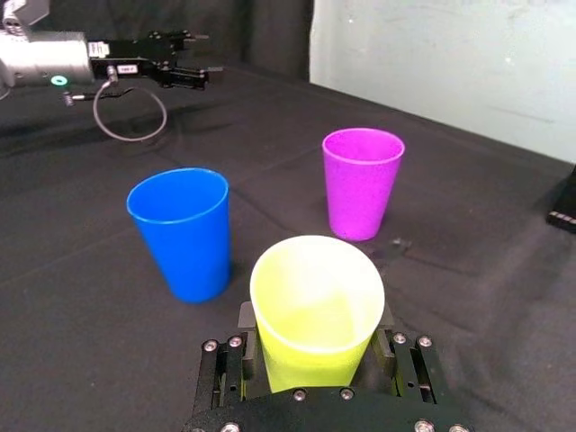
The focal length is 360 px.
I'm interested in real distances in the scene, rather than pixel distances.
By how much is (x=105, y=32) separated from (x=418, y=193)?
2.481 feet

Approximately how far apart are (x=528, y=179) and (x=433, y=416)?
0.37 metres

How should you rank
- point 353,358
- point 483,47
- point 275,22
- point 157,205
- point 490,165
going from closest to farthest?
point 353,358
point 157,205
point 490,165
point 483,47
point 275,22

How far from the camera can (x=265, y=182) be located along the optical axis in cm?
39.3

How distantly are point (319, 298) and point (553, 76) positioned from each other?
66.5 centimetres

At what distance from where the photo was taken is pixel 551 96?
2.023 ft

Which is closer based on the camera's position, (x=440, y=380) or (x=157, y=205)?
(x=440, y=380)

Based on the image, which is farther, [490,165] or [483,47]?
[483,47]

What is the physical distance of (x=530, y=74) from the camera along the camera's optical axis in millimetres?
628

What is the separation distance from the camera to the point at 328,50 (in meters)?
0.98

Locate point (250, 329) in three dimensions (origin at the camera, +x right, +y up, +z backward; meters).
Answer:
(-0.019, -0.050, -0.163)

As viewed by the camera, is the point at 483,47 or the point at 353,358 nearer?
the point at 353,358

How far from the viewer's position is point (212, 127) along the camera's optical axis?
52.2 cm

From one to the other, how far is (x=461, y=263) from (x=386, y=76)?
2.305ft

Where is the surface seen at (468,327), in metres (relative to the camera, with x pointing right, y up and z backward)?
(0.119, -0.071, -0.237)

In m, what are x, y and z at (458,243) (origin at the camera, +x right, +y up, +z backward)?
(0.145, -0.019, -0.306)

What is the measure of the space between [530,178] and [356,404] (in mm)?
382

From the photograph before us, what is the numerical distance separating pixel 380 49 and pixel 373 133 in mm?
660

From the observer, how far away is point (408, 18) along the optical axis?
29.97 inches

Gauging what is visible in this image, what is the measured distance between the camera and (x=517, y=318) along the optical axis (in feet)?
0.80

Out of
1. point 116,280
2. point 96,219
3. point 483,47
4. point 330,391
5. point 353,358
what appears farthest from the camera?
point 483,47

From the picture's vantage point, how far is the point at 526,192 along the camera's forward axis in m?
0.37

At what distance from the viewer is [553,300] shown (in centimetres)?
25.5
